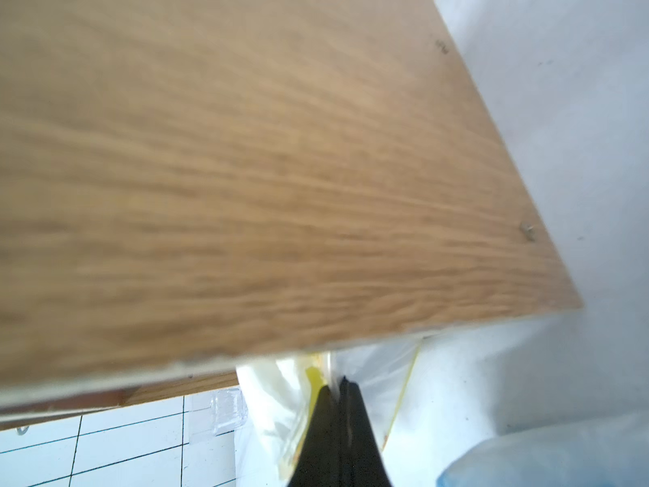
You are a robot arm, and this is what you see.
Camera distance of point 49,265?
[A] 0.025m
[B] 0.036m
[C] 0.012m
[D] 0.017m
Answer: [B] 0.036m
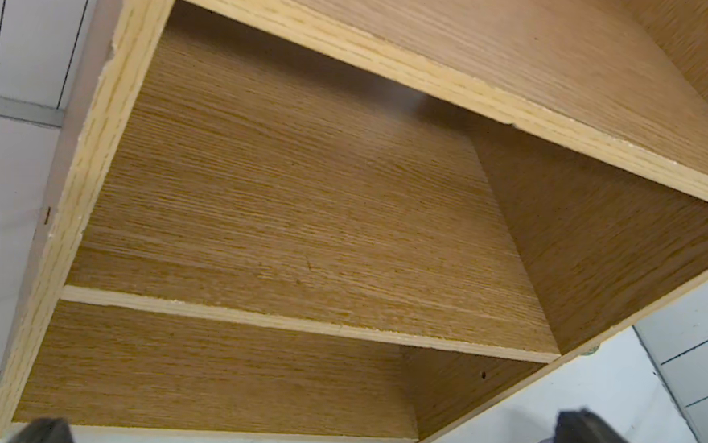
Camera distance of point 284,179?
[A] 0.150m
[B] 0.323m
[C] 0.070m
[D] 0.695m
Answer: [B] 0.323m
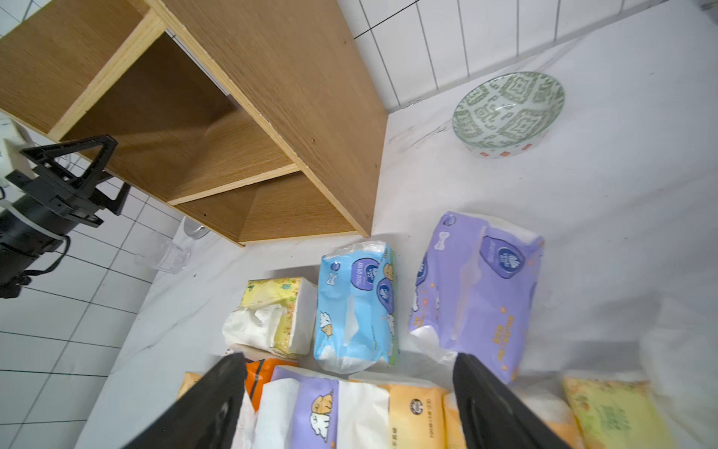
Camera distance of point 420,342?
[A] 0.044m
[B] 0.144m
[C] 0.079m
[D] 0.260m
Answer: [D] 0.260m
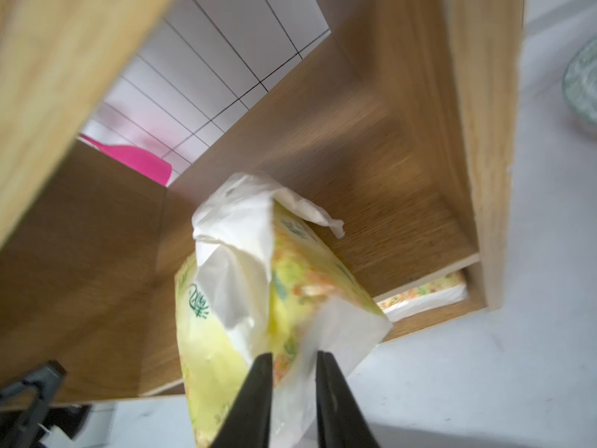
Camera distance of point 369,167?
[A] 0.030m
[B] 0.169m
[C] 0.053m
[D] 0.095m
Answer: [B] 0.169m
